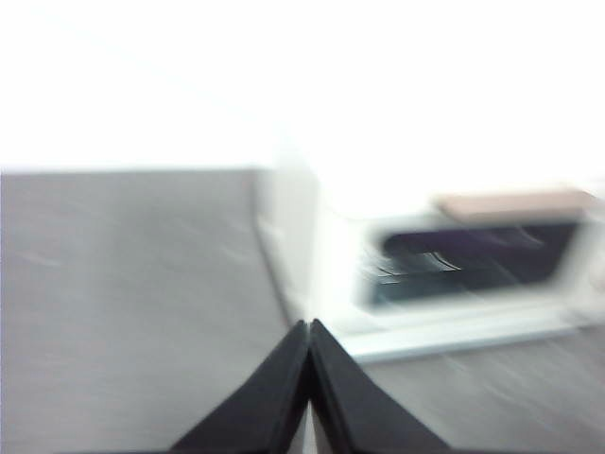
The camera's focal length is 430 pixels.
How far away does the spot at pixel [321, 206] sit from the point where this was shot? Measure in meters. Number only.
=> 0.349
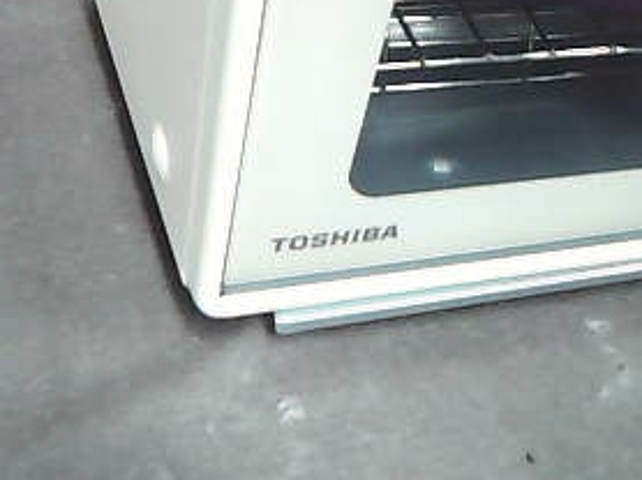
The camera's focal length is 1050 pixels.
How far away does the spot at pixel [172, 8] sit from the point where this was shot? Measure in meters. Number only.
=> 0.293
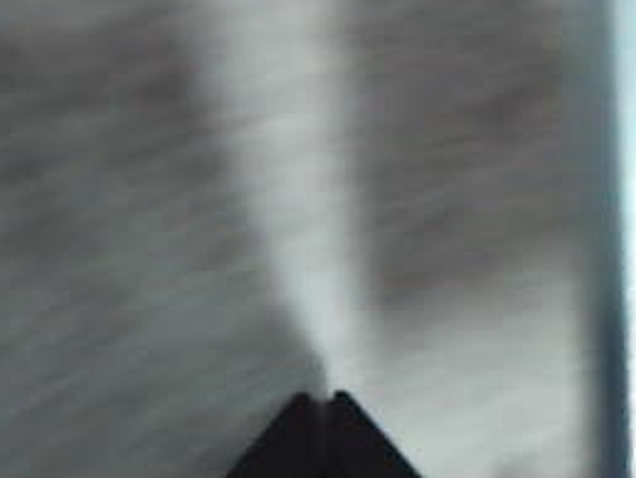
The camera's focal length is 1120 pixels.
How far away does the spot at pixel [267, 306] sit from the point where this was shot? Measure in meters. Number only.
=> 0.123
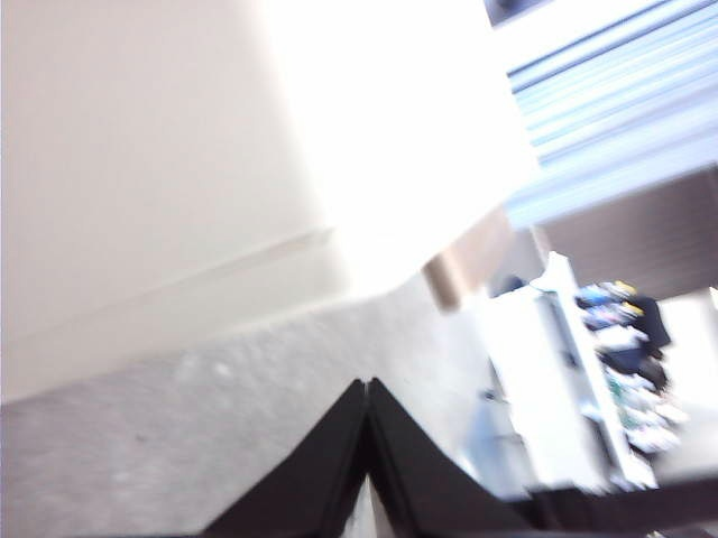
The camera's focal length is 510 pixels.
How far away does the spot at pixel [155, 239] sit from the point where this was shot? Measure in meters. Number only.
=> 0.109
